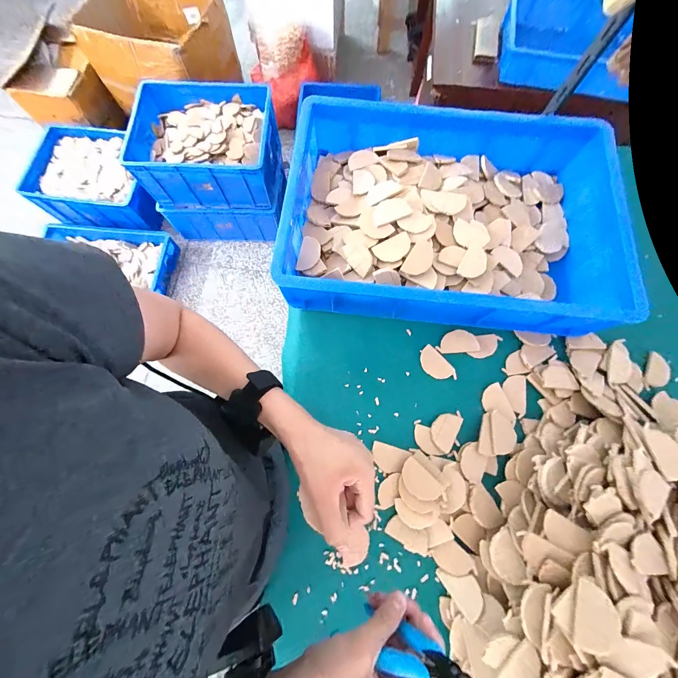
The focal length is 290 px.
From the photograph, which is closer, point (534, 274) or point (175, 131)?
point (534, 274)

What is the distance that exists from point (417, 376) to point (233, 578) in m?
0.407

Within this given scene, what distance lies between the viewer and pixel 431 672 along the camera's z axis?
0.215 m

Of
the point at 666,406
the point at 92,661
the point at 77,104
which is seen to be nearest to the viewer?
the point at 92,661

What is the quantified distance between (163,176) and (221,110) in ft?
1.208

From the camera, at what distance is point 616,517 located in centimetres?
37.6

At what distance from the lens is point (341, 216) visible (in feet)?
1.875

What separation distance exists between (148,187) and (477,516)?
1.526 meters

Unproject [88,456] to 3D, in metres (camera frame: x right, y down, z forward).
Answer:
(-0.124, 0.058, 0.143)

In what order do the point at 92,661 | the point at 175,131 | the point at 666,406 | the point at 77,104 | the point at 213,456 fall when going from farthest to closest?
the point at 77,104
the point at 175,131
the point at 666,406
the point at 213,456
the point at 92,661

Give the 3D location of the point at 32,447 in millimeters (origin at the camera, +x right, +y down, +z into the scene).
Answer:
(-132, 47, 125)

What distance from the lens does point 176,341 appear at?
301 millimetres

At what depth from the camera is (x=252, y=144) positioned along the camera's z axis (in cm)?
114.8

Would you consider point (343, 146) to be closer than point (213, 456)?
No

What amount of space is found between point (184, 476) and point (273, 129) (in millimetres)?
1374

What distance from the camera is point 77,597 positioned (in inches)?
5.24

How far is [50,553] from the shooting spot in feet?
0.414

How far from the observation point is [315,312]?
56.7 cm

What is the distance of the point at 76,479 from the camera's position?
0.449ft

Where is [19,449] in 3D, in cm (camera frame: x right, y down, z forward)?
(-13.4, 4.6, 12.1)

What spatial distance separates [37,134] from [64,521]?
265.3 centimetres

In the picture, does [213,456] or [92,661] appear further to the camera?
[213,456]
